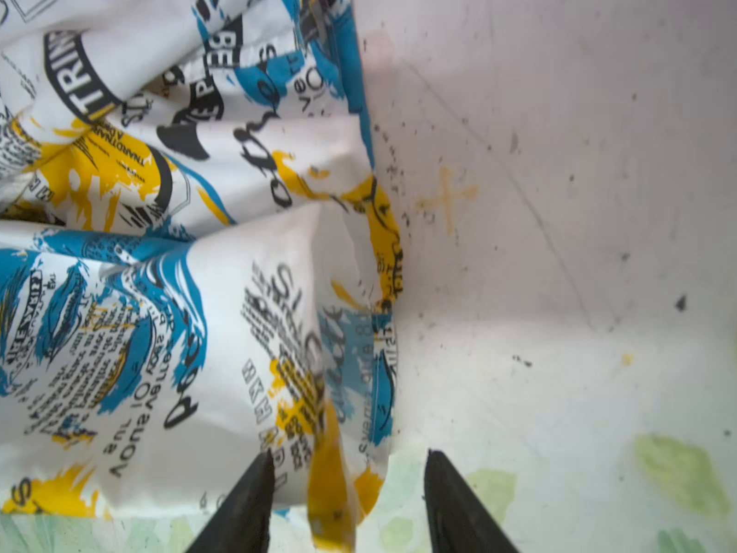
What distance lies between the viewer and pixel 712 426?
0.13m

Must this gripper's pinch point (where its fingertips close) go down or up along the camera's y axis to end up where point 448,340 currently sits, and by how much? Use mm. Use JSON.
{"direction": "up", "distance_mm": 27}

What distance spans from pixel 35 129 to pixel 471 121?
0.18 m

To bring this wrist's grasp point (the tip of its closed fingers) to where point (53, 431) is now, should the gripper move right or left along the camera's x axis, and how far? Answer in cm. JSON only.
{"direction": "left", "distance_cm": 13.5}

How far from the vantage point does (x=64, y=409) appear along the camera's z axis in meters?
0.13

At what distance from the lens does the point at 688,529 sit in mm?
135

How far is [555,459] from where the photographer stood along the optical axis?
0.469ft

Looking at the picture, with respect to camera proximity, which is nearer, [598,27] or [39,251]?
[598,27]

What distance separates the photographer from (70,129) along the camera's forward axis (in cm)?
12.9

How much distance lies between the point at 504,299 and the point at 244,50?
0.493 ft

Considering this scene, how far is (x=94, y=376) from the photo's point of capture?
141 mm

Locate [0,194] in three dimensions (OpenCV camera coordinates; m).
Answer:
(-0.197, -0.041, 0.156)

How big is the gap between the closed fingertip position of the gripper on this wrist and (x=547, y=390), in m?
0.10

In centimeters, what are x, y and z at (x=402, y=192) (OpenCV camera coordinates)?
(1.5, -3.5, 14.3)

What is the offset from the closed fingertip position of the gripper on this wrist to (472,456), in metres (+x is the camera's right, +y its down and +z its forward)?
(0.057, 0.028, 0.060)

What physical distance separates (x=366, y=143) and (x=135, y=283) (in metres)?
0.13

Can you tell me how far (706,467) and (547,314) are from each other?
3.31 inches

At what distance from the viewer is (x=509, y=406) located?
0.474ft

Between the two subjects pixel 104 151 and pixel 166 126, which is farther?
pixel 104 151

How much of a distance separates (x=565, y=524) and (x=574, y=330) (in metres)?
0.09

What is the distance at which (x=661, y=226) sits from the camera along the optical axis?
12.5cm

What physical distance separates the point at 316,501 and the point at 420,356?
0.257 feet

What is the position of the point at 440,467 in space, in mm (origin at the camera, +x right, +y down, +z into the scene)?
(19, 47, 80)

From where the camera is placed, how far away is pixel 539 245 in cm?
13.4
